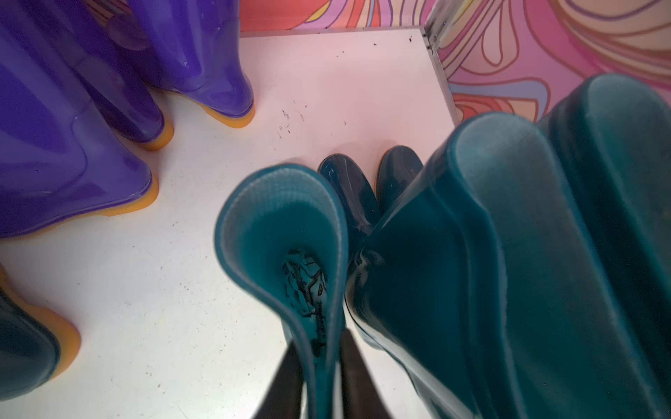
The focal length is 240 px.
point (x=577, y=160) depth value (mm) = 98
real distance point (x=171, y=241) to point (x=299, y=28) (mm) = 414
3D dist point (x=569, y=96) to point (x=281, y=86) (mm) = 380
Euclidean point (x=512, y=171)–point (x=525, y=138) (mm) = 13
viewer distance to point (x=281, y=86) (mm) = 406
